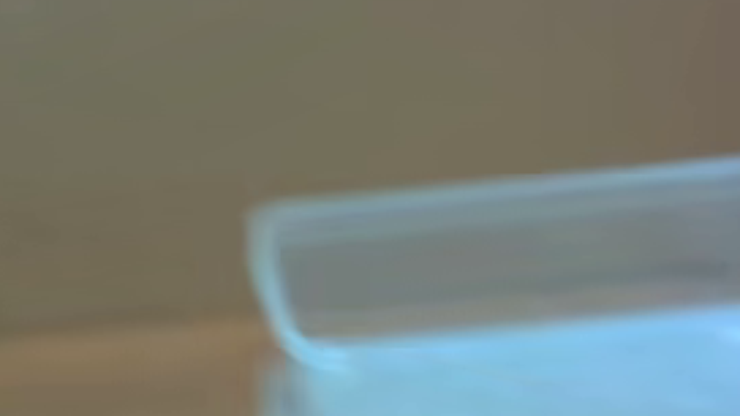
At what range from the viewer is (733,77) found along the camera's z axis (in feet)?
2.116

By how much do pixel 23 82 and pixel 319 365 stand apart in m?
0.324

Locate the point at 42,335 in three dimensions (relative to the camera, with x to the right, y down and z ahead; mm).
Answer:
(-237, 91, 605)

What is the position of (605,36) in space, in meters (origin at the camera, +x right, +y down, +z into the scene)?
(0.144, -0.106, 0.618)

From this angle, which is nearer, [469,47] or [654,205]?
[654,205]

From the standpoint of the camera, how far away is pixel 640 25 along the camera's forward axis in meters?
0.620

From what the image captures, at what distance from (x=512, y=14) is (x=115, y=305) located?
0.329 m

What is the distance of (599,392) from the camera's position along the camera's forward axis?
40.4 cm

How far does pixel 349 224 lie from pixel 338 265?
0.085 ft

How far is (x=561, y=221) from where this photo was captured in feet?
1.769

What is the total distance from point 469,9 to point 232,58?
0.151 m

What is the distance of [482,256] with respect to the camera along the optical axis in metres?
0.539

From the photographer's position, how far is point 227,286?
0.629 m

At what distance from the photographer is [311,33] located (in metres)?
0.579

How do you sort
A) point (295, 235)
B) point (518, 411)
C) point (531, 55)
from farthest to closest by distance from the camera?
point (531, 55)
point (295, 235)
point (518, 411)

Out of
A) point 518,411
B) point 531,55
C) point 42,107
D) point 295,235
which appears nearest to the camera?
point 518,411

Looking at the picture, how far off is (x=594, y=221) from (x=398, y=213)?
113mm

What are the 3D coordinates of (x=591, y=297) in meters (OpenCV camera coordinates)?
(0.128, 0.055, 0.561)

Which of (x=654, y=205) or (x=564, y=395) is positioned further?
(x=654, y=205)

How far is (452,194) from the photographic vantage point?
52.9 cm

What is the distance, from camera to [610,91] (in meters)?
0.631

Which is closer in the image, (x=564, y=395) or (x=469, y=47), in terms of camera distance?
(x=564, y=395)

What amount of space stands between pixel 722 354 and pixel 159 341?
1.120 feet
